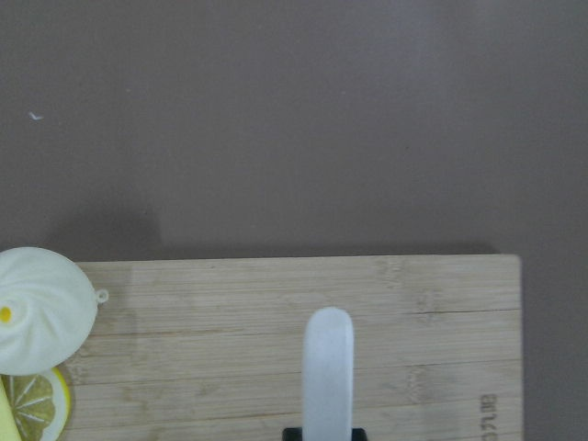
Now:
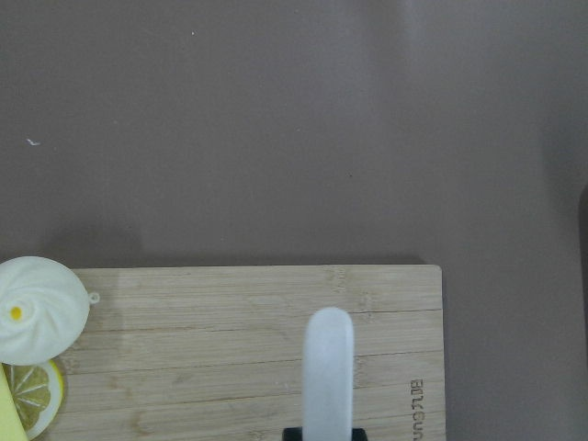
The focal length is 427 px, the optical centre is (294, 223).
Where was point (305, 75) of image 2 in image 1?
[348, 31]
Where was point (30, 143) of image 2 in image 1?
[32, 117]
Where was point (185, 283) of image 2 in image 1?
[208, 278]
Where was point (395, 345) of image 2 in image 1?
[462, 353]
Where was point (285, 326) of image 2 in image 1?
hidden
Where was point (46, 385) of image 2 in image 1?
[50, 397]
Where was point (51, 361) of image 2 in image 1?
[55, 370]
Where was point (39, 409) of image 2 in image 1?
[42, 425]
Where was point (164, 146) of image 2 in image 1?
[184, 118]
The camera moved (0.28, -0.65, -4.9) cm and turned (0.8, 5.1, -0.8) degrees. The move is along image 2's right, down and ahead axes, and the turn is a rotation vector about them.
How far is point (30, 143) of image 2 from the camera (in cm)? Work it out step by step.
In image 1: (32, 117)
Lens distortion: small
With the camera's turn undone = (32, 117) rotated by (-0.8, -5.1, 0.8) degrees = (-21, 113)
Disparity in x = -21 - 30 = -51 px
Pixels from centre = -21 - 294 = -315 px
Depth = (focal length * move right - pixels from centre * move ahead) / disparity = (427 * 0.28 - (-315) * (-4.9)) / (-51) = (119.56 - 1543.5) / (-51) = -1423.94 / (-51) = 27.9 cm
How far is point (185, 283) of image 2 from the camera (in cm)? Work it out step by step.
In image 1: (208, 278)
Lens distortion: small
With the camera's turn undone = (208, 278) rotated by (-0.8, -5.1, 0.8) degrees = (167, 284)
Disparity in x = 167 - 185 = -18 px
Pixels from centre = 167 - 294 = -127 px
Depth = (focal length * move right - pixels from centre * move ahead) / disparity = (427 * 0.28 - (-127) * (-4.9)) / (-18) = (119.56 - 622.3) / (-18) = -502.74 / (-18) = 27.9 cm
